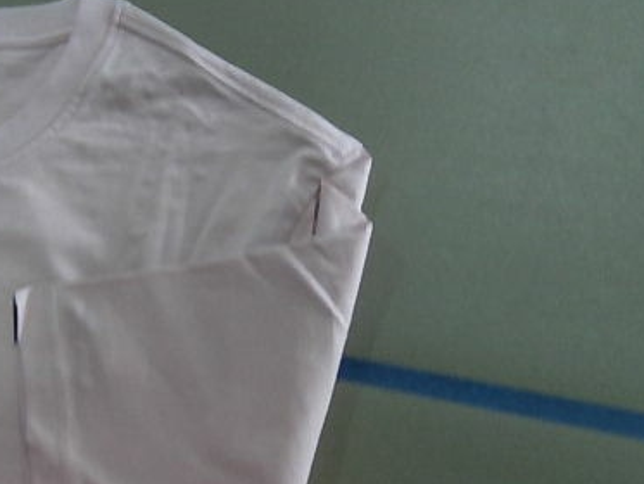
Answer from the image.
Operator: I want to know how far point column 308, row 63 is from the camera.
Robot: around 36.1 cm
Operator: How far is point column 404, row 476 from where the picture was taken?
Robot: around 30.1 cm
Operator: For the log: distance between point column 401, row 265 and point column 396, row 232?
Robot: around 1.4 cm
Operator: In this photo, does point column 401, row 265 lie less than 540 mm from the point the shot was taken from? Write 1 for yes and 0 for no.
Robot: 1
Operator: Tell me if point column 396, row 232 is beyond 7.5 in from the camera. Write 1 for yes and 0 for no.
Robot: 1
